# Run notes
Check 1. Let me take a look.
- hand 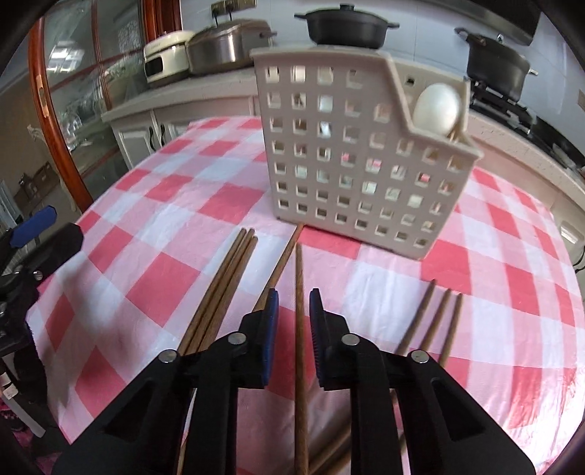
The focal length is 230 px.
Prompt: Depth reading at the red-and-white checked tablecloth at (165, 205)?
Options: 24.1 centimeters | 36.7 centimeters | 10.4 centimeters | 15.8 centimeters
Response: 24.1 centimeters

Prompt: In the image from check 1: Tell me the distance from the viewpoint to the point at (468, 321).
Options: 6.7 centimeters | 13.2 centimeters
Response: 13.2 centimeters

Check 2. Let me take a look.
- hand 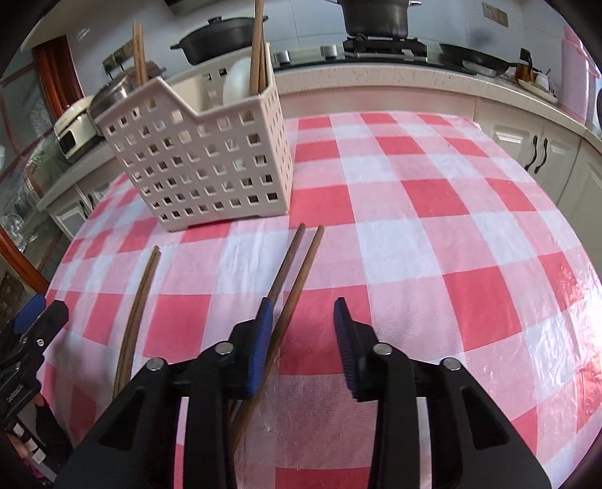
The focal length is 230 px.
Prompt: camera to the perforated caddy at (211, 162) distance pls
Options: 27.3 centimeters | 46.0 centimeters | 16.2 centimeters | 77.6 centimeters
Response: 16.2 centimeters

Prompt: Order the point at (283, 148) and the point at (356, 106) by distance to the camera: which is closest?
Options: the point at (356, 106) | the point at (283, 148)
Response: the point at (283, 148)

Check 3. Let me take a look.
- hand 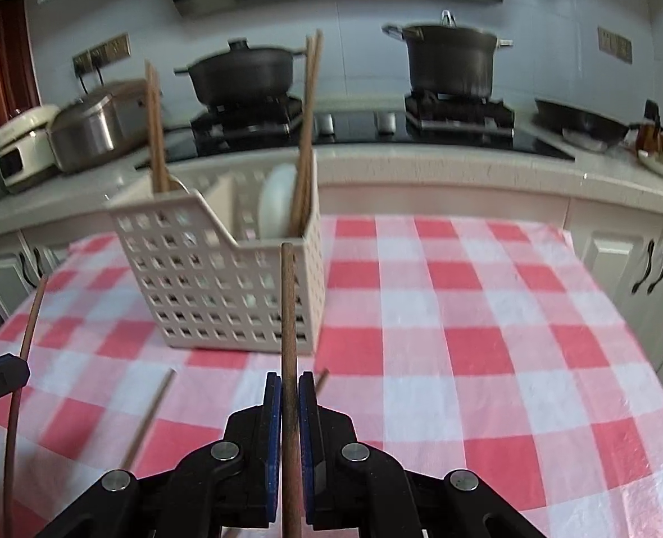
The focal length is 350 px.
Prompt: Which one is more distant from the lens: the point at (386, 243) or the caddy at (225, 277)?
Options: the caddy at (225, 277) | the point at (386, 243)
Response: the point at (386, 243)

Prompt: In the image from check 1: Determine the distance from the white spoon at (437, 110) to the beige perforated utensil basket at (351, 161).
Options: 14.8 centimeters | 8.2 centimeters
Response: 8.2 centimeters

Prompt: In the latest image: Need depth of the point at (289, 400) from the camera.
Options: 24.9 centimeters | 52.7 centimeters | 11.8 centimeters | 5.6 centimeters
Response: 11.8 centimeters

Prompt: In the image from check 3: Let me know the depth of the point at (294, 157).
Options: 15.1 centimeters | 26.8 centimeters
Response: 26.8 centimeters

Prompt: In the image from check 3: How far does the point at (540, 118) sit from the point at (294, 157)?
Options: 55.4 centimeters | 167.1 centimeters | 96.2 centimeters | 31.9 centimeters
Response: 96.2 centimeters

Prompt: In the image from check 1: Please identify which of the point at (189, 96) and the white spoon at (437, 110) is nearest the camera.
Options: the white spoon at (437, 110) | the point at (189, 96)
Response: the white spoon at (437, 110)

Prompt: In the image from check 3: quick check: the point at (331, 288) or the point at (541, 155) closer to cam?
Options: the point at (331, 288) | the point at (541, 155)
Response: the point at (331, 288)

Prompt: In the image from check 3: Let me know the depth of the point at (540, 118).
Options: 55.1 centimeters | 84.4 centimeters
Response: 84.4 centimeters

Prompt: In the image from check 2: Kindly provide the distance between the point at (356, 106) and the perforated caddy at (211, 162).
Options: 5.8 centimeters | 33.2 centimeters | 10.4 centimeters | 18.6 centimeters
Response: 33.2 centimeters

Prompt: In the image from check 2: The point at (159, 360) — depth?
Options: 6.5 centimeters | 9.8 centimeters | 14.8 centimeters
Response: 6.5 centimeters

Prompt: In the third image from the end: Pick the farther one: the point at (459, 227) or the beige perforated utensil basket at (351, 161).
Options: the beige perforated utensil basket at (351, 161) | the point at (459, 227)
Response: the point at (459, 227)

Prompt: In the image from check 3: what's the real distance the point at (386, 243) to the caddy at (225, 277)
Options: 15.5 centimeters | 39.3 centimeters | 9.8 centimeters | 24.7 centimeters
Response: 24.7 centimeters

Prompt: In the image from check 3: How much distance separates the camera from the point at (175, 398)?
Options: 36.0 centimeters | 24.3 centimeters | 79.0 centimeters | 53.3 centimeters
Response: 24.3 centimeters

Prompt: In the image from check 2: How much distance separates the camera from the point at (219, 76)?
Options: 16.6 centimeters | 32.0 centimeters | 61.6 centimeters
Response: 16.6 centimeters

